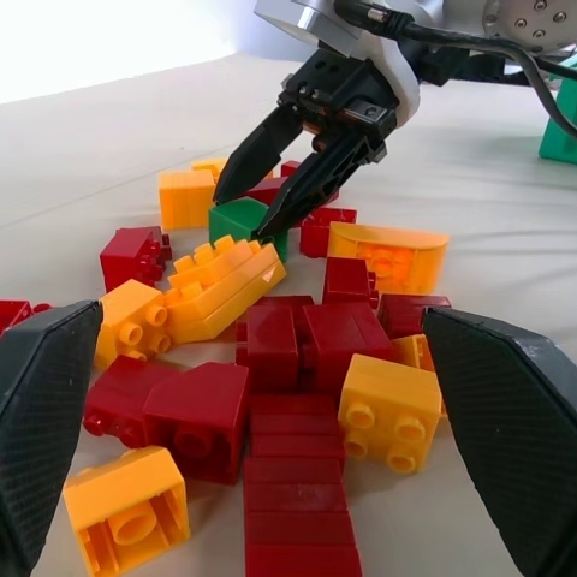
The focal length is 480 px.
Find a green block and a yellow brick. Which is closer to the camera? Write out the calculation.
Green block: pixel (236, 219), depth ≈ 27.7 cm
Yellow brick: pixel (126, 505), depth ≈ 12.2 cm
Compare the depths: 12.2 < 27.7
Closer: yellow brick
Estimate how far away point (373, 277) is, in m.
0.230
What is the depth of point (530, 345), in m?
0.075
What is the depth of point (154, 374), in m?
0.181
